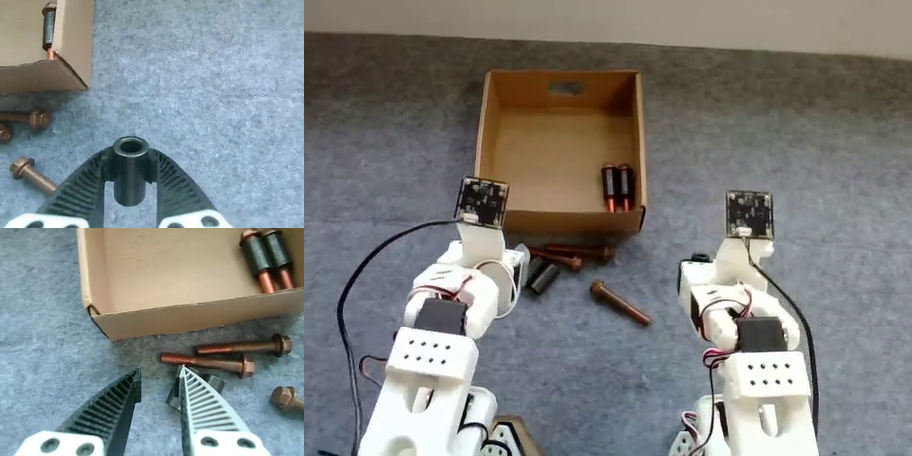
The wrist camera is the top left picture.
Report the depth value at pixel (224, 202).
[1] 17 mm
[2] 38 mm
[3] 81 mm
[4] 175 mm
[4] 175 mm

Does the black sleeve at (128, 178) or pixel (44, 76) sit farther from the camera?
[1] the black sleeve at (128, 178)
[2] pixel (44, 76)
[2] pixel (44, 76)

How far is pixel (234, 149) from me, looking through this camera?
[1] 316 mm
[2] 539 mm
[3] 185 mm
[3] 185 mm

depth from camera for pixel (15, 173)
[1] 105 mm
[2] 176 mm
[2] 176 mm

